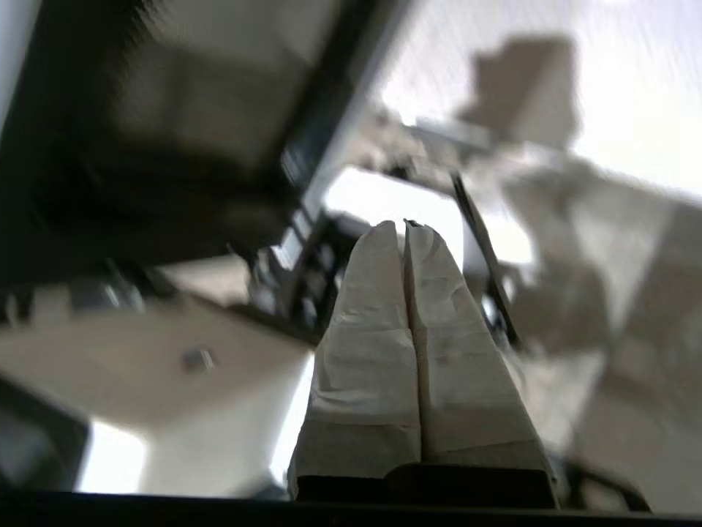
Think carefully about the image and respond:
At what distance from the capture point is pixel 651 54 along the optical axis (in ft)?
1.027

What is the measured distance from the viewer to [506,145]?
348 millimetres

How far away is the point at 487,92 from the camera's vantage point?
348 mm

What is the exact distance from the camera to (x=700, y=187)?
31.4 cm

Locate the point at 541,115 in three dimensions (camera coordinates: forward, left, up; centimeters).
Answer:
(33.9, -13.8, 10.7)

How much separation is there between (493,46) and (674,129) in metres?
0.136

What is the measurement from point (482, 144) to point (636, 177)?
0.108 m

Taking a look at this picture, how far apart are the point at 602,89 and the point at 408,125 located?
138mm

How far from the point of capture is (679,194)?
0.319m

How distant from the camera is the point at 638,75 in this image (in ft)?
1.041

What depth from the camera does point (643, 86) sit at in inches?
12.47

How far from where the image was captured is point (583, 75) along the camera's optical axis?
0.327m

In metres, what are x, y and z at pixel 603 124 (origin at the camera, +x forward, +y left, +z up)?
(0.327, -0.177, 0.097)

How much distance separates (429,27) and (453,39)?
0.066ft
